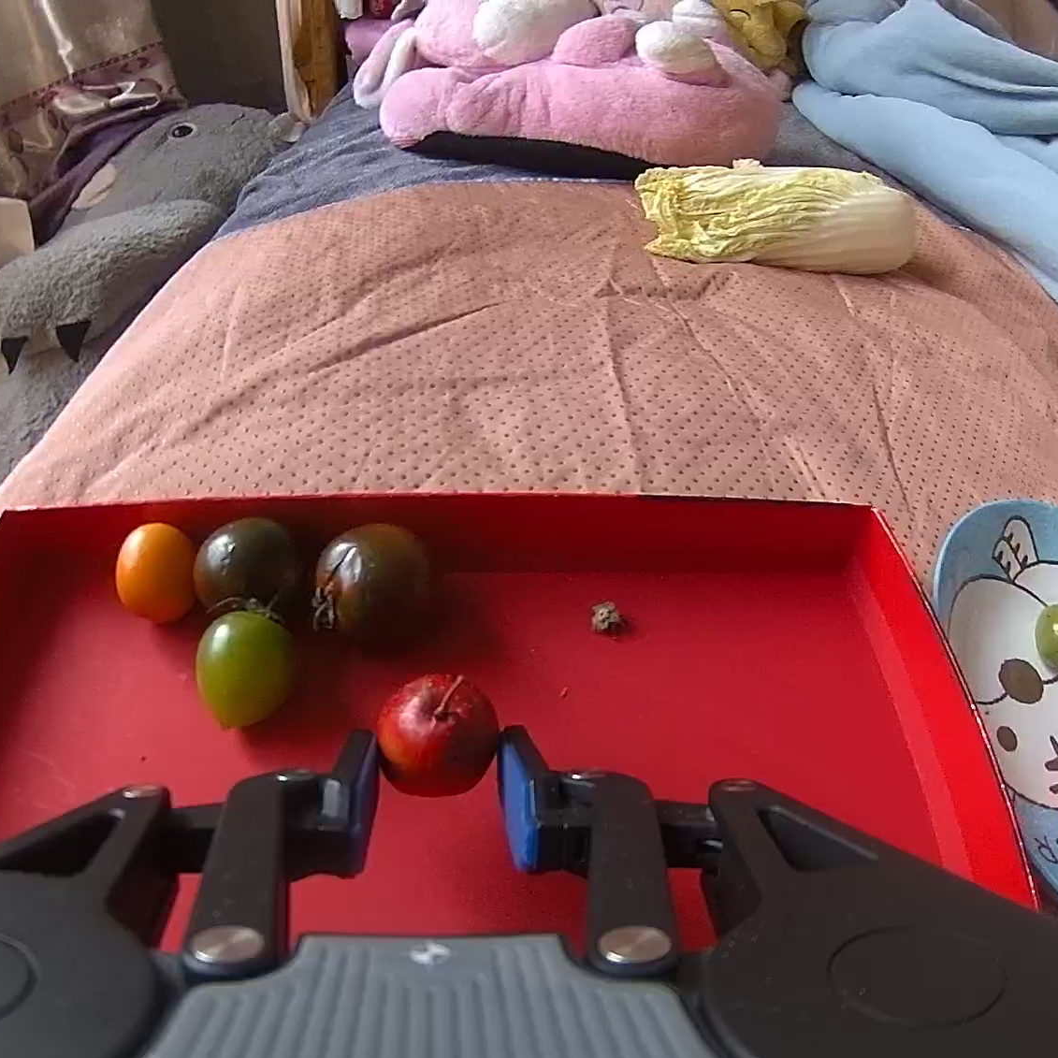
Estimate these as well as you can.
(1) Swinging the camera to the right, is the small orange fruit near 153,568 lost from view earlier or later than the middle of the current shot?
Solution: earlier
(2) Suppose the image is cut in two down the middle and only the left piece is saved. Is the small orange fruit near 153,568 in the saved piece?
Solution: yes
